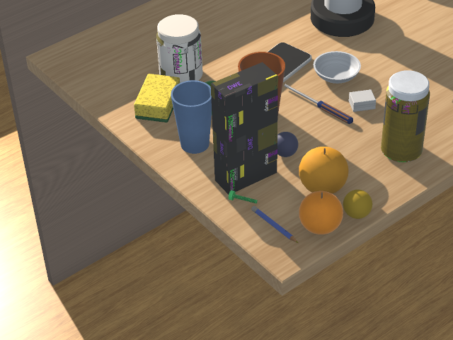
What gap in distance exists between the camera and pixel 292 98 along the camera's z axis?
176.9cm

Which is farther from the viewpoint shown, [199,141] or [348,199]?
[199,141]

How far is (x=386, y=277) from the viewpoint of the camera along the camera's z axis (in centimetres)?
234.3

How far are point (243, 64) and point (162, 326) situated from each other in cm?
77.8

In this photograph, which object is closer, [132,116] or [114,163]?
[132,116]

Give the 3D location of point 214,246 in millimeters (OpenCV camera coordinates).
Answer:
(-28, 176, 2425)

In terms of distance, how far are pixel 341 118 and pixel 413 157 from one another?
146 mm

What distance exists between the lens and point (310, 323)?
7.391 feet

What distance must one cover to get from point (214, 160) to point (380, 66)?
0.403m

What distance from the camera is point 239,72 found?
1513 mm

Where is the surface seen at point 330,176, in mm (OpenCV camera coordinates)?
(153, 10, 1549)

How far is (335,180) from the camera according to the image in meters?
1.553

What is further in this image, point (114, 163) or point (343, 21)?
point (114, 163)

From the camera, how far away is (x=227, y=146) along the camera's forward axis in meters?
1.534

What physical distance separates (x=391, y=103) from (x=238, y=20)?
0.461 m

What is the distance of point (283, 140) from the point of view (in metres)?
1.634

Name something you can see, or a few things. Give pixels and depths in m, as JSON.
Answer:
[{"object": "ball", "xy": [287, 144], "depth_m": 1.632}, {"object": "bowl", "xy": [337, 66], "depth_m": 1.822}]

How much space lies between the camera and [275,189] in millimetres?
1607
